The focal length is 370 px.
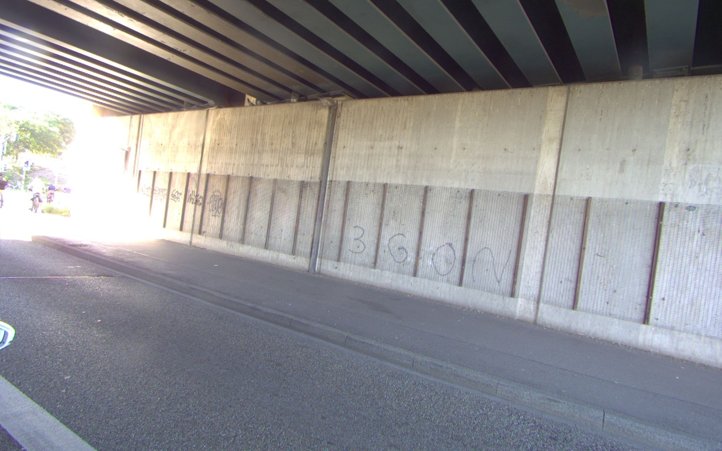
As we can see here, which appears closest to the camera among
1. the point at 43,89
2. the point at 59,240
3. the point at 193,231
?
the point at 59,240

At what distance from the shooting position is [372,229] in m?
9.08

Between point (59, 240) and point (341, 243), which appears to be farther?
point (59, 240)

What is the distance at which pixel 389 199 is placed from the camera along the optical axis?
887cm

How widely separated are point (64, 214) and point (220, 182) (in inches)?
447

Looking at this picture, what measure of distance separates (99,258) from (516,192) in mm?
9420

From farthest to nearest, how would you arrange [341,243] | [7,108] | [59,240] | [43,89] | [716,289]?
[7,108] > [43,89] > [59,240] > [341,243] > [716,289]

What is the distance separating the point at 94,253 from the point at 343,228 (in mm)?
6113

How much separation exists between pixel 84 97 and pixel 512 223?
1744 cm

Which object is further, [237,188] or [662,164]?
[237,188]

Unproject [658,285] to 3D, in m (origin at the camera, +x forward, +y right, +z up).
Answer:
(6.22, 4.96, -0.80)

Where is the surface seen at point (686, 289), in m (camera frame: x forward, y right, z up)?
(6.02, 5.26, -0.84)

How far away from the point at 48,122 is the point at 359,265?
271 feet

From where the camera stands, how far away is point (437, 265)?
820 centimetres

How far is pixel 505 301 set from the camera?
292 inches

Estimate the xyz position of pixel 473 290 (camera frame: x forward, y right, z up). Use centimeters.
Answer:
(777, 231, -111)

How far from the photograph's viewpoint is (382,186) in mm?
9021

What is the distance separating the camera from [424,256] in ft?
27.4

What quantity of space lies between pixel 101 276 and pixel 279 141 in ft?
18.4

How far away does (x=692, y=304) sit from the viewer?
5976 millimetres

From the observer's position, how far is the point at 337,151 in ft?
32.0

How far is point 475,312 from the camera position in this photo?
7544 millimetres

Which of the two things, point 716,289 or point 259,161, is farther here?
point 259,161
